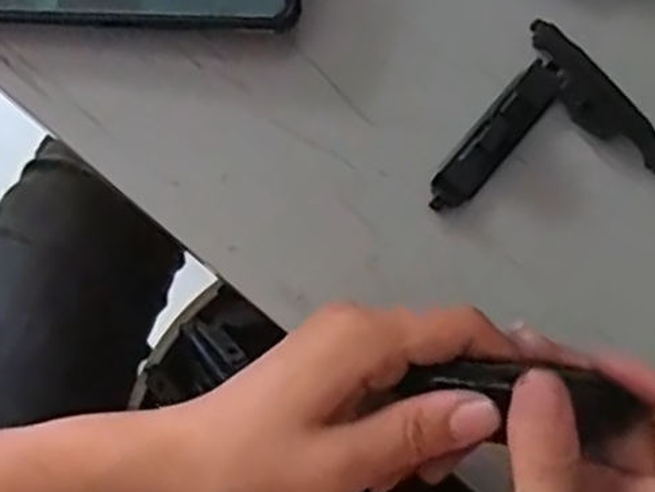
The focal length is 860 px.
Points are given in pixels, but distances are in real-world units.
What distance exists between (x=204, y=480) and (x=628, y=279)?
20.8 centimetres

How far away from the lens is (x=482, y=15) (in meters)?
0.39

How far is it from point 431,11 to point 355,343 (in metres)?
0.18

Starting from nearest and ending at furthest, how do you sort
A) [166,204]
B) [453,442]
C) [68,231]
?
[453,442], [166,204], [68,231]

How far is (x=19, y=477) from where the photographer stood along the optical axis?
0.947ft

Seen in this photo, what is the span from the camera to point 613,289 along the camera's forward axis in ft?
1.23

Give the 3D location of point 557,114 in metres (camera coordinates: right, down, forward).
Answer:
(0.100, -0.058, 0.376)

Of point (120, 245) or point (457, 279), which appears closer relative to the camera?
point (457, 279)

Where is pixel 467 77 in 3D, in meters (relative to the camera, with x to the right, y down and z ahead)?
(0.063, -0.075, 0.383)

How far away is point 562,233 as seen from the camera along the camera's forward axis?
14.75 inches

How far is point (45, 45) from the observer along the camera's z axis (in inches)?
14.68

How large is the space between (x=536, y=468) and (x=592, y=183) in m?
0.16

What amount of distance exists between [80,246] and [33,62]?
0.536ft

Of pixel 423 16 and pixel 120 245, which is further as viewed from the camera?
pixel 120 245

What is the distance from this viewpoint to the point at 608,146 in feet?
1.23

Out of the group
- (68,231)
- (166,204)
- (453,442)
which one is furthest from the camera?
(68,231)

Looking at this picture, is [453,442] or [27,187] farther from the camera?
[27,187]

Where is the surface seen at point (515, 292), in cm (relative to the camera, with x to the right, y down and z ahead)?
(8.1, 2.0, 37.2)

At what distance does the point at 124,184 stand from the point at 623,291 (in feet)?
0.72

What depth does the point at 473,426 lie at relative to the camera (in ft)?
0.91

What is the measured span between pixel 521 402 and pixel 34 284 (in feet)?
1.09

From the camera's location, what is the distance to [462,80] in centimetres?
38.3

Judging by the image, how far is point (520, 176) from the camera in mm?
374
